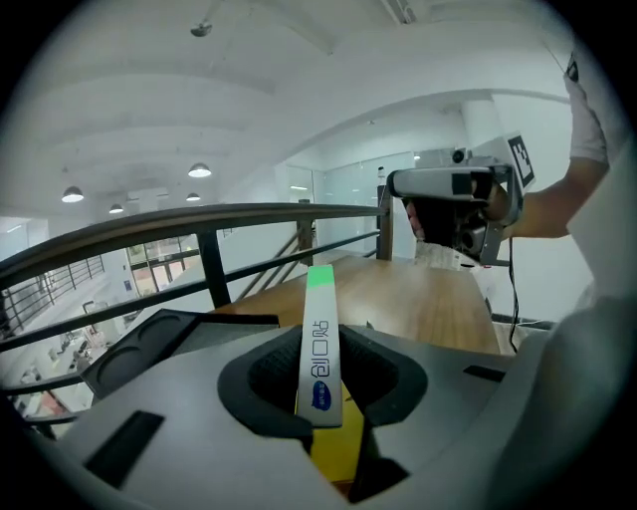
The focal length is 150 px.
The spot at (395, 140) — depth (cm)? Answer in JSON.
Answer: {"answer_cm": 309.1}
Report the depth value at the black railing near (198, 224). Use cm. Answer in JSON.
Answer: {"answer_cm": 34.0}
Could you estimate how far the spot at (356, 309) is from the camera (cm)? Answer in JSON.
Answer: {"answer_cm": 33.9}
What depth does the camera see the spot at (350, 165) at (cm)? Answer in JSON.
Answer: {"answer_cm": 413.6}
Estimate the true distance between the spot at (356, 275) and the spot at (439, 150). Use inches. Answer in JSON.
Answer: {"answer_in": 169.1}
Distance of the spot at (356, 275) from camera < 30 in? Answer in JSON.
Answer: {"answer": true}
